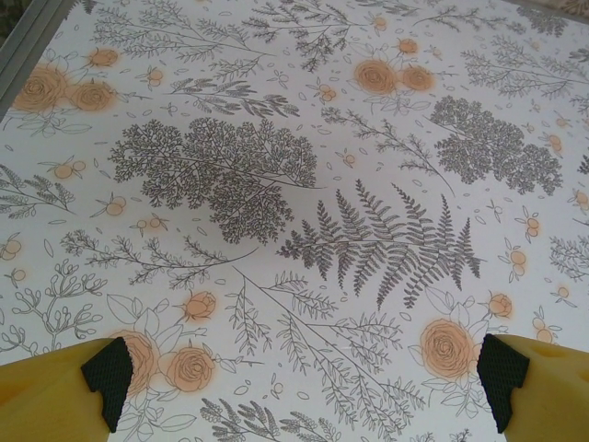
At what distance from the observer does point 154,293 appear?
0.239m

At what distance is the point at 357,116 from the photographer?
312mm

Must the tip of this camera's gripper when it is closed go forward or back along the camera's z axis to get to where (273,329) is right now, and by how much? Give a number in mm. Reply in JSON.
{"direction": "forward", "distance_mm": 148}

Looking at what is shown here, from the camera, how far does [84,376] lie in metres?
0.076

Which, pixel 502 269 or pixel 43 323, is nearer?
pixel 43 323

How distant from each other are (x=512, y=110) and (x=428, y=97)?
0.085m

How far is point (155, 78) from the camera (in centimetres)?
29.7

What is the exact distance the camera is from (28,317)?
0.223m

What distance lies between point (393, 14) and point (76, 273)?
14.57 inches

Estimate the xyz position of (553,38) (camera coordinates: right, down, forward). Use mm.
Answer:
(278, -199, 386)

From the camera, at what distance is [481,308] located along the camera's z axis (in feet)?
0.878

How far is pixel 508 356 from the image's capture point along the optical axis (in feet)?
0.268

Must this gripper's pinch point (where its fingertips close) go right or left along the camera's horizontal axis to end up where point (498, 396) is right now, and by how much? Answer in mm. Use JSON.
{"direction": "right", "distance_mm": 47}

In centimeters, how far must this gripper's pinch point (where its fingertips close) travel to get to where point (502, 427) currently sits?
5.1

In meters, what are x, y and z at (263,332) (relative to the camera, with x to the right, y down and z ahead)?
(-0.023, 0.075, 0.240)

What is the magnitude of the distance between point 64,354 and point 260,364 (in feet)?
0.549

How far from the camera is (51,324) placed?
224 millimetres

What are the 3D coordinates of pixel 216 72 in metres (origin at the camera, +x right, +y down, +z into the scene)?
(-0.070, -0.129, 0.308)

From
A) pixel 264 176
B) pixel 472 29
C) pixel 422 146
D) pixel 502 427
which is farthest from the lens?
pixel 472 29

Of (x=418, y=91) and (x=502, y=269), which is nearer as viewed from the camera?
(x=502, y=269)

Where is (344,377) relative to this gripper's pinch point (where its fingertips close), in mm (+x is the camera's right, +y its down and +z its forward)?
(29, 69, 144)

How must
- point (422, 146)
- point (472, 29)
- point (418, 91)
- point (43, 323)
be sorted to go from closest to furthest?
point (43, 323)
point (422, 146)
point (418, 91)
point (472, 29)

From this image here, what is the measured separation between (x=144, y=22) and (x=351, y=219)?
252 mm

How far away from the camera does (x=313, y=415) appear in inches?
8.94

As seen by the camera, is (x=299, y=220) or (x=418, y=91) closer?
(x=299, y=220)

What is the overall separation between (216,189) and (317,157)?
3.34 inches

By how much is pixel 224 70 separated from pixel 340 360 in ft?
0.829
